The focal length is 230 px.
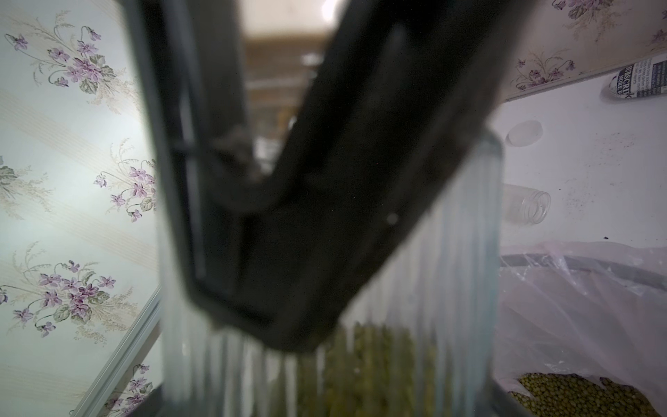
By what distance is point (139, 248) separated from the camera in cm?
45.5

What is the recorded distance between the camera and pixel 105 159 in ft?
1.415

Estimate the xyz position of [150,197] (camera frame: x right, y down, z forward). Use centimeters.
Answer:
(-35.7, -1.6, 46.5)

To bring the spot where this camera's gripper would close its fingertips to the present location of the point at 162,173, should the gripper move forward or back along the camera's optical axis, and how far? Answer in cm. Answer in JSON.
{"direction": "back", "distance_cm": 3.8}

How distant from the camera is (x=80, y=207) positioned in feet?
1.355

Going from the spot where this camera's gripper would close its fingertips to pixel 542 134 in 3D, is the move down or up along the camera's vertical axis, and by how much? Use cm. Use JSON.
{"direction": "up", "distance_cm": 18.8}

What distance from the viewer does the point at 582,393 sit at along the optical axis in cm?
24.8

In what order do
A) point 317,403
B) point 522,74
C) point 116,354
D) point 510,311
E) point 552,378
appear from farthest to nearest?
point 522,74 → point 116,354 → point 552,378 → point 510,311 → point 317,403

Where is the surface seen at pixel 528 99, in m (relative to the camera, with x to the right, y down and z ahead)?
(0.469, -0.234, 0.550)

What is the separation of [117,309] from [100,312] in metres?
0.023

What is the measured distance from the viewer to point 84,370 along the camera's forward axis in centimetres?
40.9

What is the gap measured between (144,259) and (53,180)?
0.186 metres

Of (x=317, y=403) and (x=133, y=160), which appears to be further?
(x=133, y=160)

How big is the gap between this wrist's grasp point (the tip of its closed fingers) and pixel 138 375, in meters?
0.575

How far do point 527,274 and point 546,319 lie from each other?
5.1cm

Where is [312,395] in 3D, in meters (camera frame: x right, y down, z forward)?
(-0.004, 0.047, 0.062)

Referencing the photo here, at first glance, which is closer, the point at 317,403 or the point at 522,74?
the point at 317,403

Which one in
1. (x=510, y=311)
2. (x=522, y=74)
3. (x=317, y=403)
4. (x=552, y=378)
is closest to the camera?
(x=317, y=403)

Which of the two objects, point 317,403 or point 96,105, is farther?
point 96,105

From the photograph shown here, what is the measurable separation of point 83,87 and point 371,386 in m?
0.618

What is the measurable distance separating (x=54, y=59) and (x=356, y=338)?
632 millimetres

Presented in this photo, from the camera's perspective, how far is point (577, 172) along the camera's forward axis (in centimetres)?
40.4

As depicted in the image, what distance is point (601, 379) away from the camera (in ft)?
0.796

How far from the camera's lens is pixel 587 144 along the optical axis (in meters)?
0.416

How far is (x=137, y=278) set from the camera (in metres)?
0.453

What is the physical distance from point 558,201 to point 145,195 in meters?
0.761

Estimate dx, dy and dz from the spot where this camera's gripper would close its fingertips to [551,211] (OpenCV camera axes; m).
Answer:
(0.382, -0.041, 0.306)
